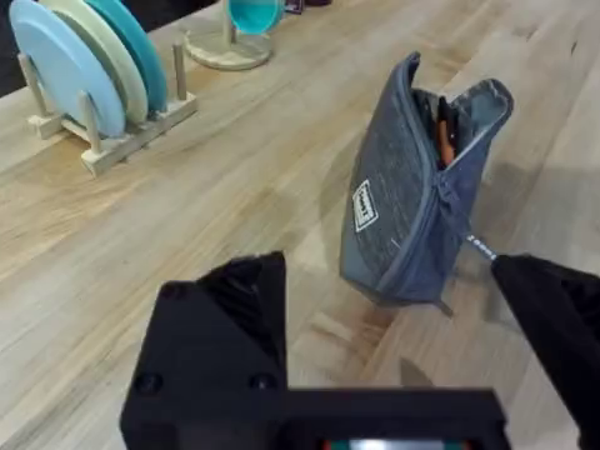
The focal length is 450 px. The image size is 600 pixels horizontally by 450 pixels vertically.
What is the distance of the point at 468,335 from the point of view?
327mm

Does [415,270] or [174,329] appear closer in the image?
[174,329]

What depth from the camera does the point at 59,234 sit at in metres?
0.332

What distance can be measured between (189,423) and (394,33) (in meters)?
0.637

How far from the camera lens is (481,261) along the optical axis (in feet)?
1.228

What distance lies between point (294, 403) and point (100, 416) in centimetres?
23.0

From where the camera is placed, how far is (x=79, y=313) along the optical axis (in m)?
0.294

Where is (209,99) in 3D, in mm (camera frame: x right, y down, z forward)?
(-93, -129, 466)

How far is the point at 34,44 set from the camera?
331 millimetres

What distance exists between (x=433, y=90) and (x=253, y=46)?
216 millimetres

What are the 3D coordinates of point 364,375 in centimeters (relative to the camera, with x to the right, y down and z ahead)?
(4.2, 9.8, 29.6)

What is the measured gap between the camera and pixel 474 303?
346 mm

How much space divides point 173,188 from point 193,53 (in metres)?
0.204

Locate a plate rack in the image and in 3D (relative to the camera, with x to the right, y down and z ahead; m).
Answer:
[91, 123], at (-0.161, -0.079, 0.349)

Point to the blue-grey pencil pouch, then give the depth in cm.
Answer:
[416,188], 29.4 cm

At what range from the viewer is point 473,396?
70 mm

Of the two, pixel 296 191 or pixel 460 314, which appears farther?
pixel 296 191

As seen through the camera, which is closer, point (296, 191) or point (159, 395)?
point (159, 395)

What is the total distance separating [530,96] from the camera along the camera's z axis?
560 millimetres
